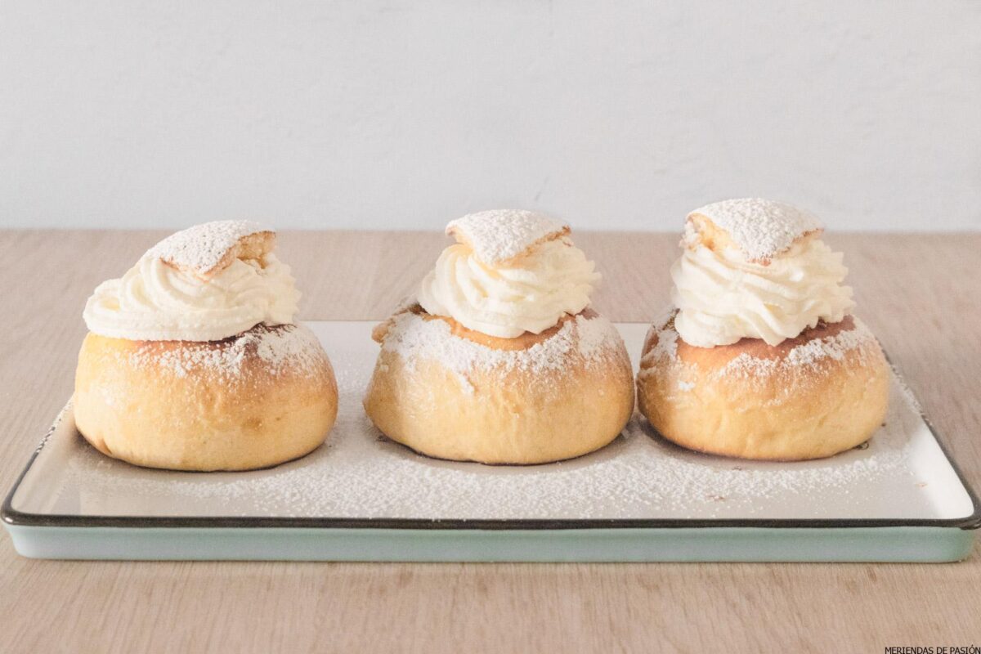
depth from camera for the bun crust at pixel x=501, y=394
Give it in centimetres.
The depth is 55.8 centimetres.
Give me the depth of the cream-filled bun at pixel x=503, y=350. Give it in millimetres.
Roughly 563 millimetres from the viewpoint.
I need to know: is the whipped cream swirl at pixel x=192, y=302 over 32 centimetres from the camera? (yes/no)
Yes
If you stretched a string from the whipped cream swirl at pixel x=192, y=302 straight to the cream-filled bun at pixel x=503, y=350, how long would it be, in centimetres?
Straight line: 9.8 centimetres.
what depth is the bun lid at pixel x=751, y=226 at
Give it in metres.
Roughly 0.571 metres from the viewpoint.
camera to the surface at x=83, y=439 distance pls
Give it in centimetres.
It's about 57.3 centimetres away.
